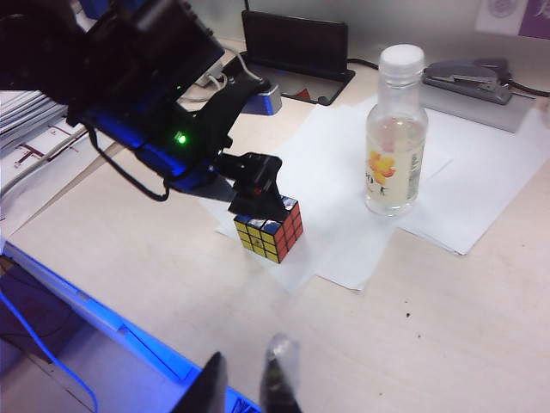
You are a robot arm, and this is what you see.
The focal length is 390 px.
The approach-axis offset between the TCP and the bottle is 12.7 inches.
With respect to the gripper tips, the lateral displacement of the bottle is 4.8 inches right.
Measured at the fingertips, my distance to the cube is 13.6 inches.
